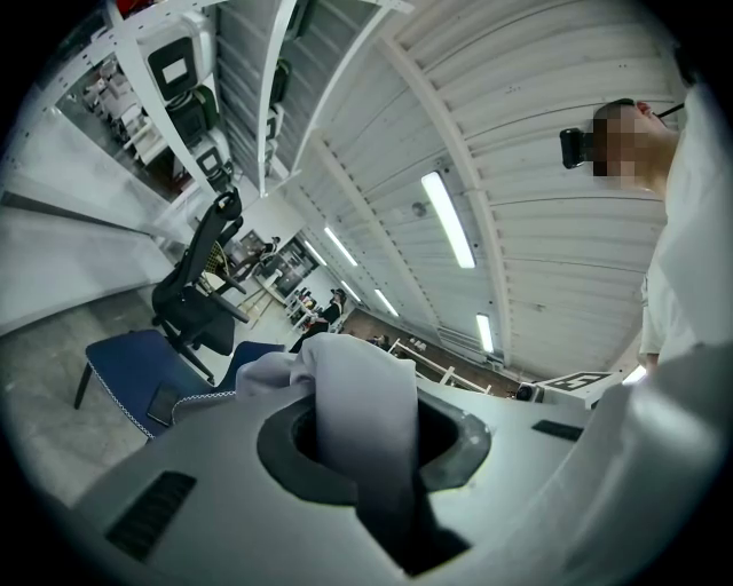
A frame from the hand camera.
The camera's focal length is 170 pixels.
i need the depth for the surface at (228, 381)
Approximately 0.50 m.
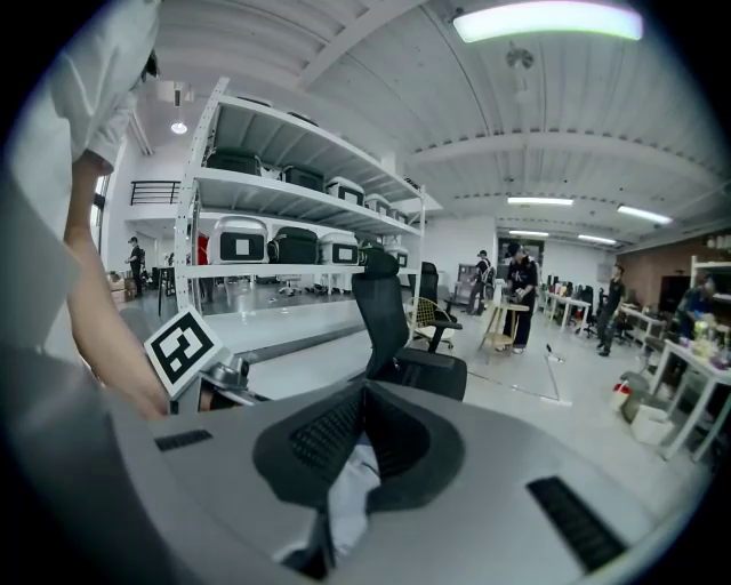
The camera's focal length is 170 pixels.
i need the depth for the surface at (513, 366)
Approximately 1.61 m.
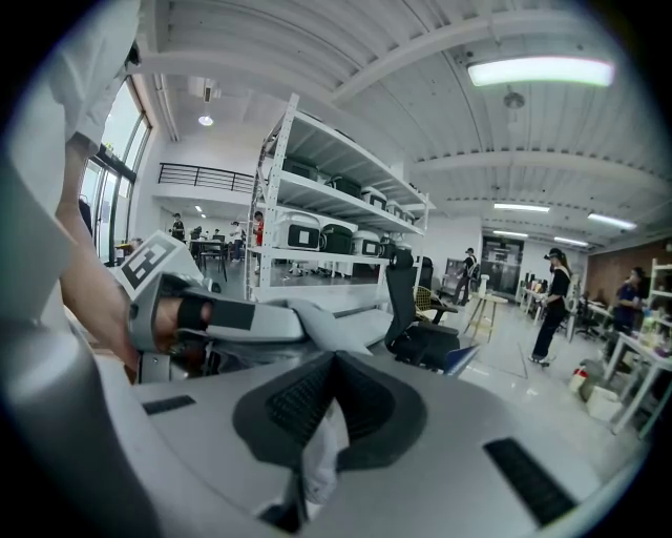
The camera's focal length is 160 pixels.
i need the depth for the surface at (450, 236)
Approximately 4.45 m.
